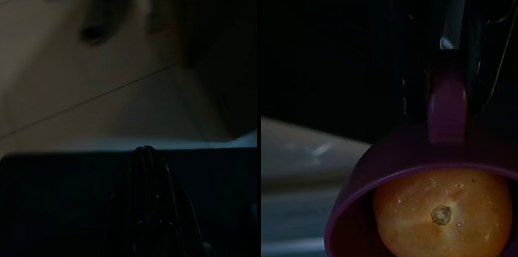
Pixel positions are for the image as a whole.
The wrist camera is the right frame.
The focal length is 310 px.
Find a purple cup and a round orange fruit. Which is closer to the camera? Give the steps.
Purple cup: at (448, 151), depth ≈ 9.2 cm
Round orange fruit: at (443, 216), depth ≈ 12.9 cm
Comparison: 9.2 < 12.9
Answer: purple cup
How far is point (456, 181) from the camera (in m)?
0.12
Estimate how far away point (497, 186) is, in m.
0.13
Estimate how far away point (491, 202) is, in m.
0.13
